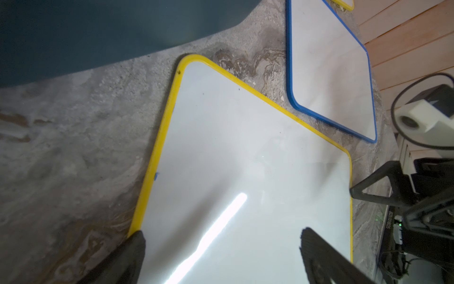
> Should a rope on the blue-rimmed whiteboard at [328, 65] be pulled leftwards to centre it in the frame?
Yes.
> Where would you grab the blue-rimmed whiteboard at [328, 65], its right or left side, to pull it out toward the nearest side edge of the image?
Right.
